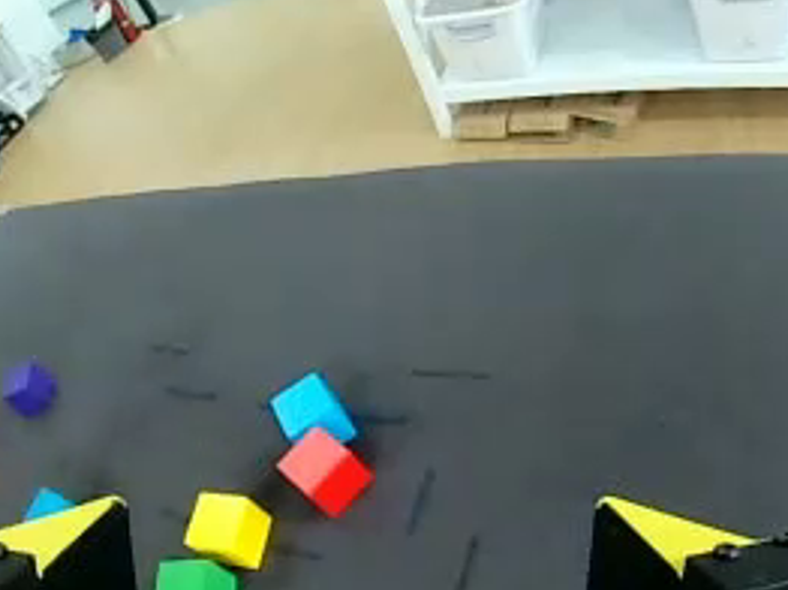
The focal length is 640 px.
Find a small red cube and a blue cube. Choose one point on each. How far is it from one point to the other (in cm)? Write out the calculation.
Small red cube: pixel (320, 465), depth ≈ 30.2 cm
Blue cube: pixel (308, 404), depth ≈ 33.1 cm
Gap across the image ≈ 2.6 cm
Depth gap = 33.1 − 30.2 = 2.9 cm
Total distance = √(gap across the image² + depth gap²) = √(2.6² + 2.9²) = 3.9 cm
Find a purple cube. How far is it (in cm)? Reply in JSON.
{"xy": [34, 389], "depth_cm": 45.4}
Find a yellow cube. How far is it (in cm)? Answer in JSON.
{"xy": [227, 531], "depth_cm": 29.5}
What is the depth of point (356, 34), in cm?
257.7
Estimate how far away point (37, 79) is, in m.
4.06
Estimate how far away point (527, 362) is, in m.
0.33
